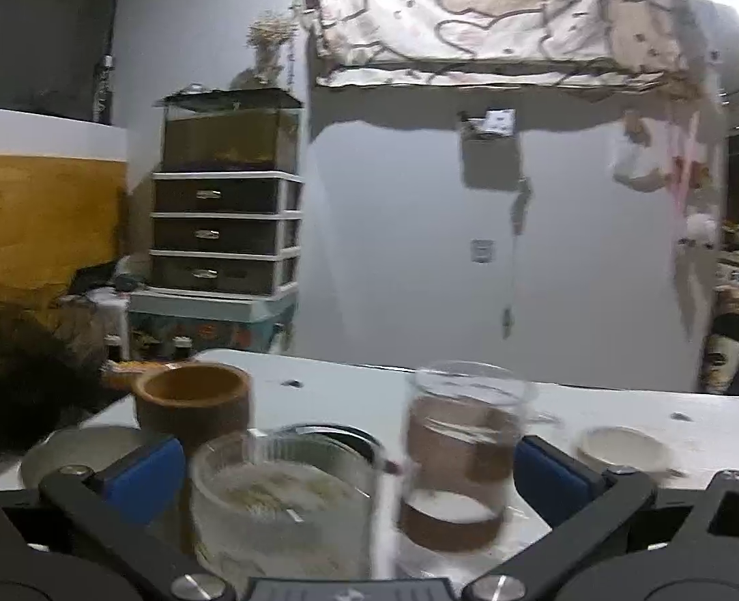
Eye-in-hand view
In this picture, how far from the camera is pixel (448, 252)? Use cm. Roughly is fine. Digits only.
126

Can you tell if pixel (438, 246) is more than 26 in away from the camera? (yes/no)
yes

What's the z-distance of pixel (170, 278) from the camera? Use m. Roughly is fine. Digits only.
1.15

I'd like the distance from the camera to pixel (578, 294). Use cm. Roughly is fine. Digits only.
122

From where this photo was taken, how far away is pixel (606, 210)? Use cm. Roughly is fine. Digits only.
117

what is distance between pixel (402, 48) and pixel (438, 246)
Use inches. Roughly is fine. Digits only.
20

